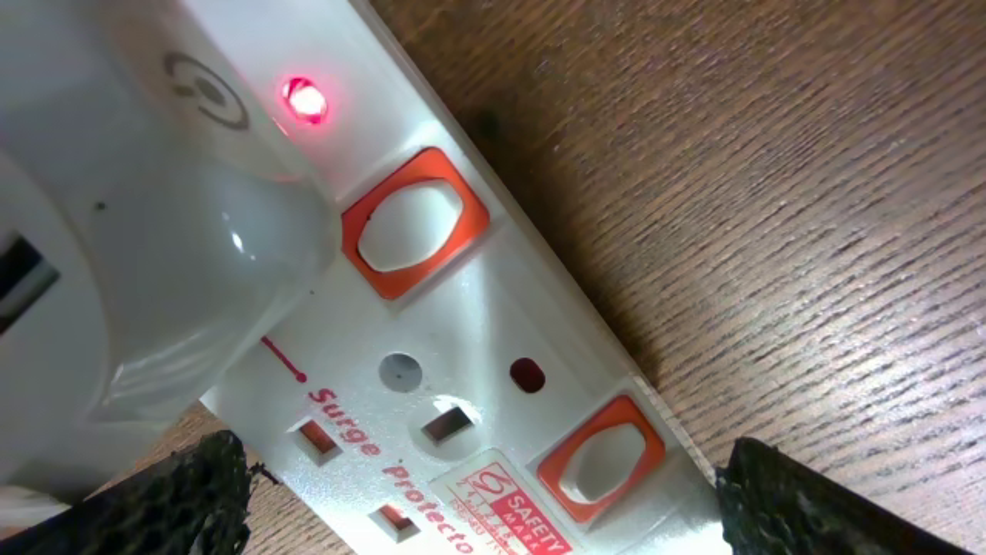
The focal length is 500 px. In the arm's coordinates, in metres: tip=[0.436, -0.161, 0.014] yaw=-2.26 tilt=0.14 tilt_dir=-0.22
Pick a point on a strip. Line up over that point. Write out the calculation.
Strip: at (462, 401)
Going straight down, the gripper lands at: (487, 459)
Offset right in the picture ≈ -0.004 m
Offset up in the picture ≈ 0.015 m
Picture right, in the arm's axes = (cos(yaw), sin(yaw)) = (cos(-2.26), sin(-2.26)) = (-0.636, -0.772)
Picture up, in the arm's axes = (-sin(yaw), cos(yaw)) = (0.772, -0.636)
Move = offset right × picture right + offset up × picture up = -0.004 × (-0.636, -0.772) + 0.015 × (0.772, -0.636) = (0.014, -0.006) m
Target = tip + move = (0.436, -0.161) + (0.014, -0.006) = (0.450, -0.167) m
Distance to move = √(0.014² + (-0.006)²) = 0.015 m
Lined up to begin with (within 0.02 m)? 0.015 < 0.02, so yes
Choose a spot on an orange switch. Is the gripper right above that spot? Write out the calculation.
Orange switch: at (413, 225)
Going straight down, the gripper lands at: (487, 459)
Offset right in the picture ≈ -0.011 m
Offset up in the picture ≈ 0.045 m
Picture right, in the arm's axes = (cos(yaw), sin(yaw)) = (cos(-2.26), sin(-2.26)) = (-0.636, -0.772)
Picture up, in the arm's axes = (-sin(yaw), cos(yaw)) = (0.772, -0.636)
Move = offset right × picture right + offset up × picture up = -0.011 × (-0.636, -0.772) + 0.045 × (0.772, -0.636) = (0.042, -0.020) m
Target = tip + move = (0.436, -0.161) + (0.042, -0.020) = (0.478, -0.181) m
Distance to move = √(0.042² + (-0.020)²) = 0.047 m
Lined up (within 0.02 m)? 0.047 ≥ 0.02, so no
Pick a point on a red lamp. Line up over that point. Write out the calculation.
Red lamp: at (304, 100)
Going straight down, the gripper lands at: (487, 459)
Offset right in the picture ≈ -0.025 m
Offset up in the picture ≈ 0.064 m
Picture right, in the arm's axes = (cos(yaw), sin(yaw)) = (cos(-2.26), sin(-2.26)) = (-0.636, -0.772)
Picture up, in the arm's axes = (-sin(yaw), cos(yaw)) = (0.772, -0.636)
Move = offset right × picture right + offset up × picture up = -0.025 × (-0.636, -0.772) + 0.064 × (0.772, -0.636) = (0.065, -0.021) m
Target = tip + move = (0.436, -0.161) + (0.065, -0.021) = (0.501, -0.182) m
Distance to move = √(0.065² + (-0.021)²) = 0.068 m
Lined up to begin with (within 0.02 m)? 0.068 ≥ 0.02, so no
